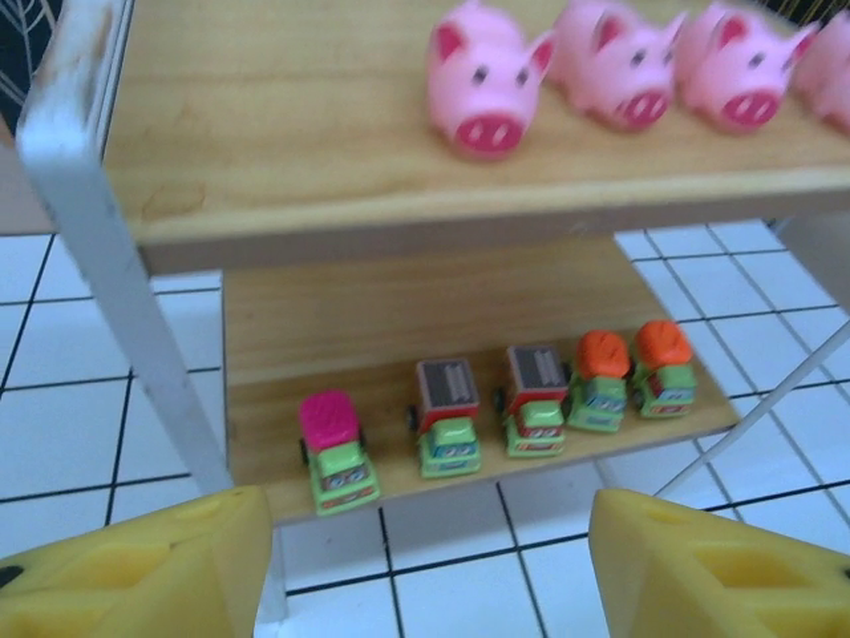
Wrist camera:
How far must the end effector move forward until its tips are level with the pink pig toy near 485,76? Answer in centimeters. ~7.5 cm
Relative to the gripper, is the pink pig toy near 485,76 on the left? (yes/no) No
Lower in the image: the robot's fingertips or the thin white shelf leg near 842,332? The robot's fingertips
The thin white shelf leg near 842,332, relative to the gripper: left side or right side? Right
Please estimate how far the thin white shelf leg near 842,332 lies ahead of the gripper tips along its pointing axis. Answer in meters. ~0.145 m
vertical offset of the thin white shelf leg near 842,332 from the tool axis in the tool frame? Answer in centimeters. Down 3.9 cm
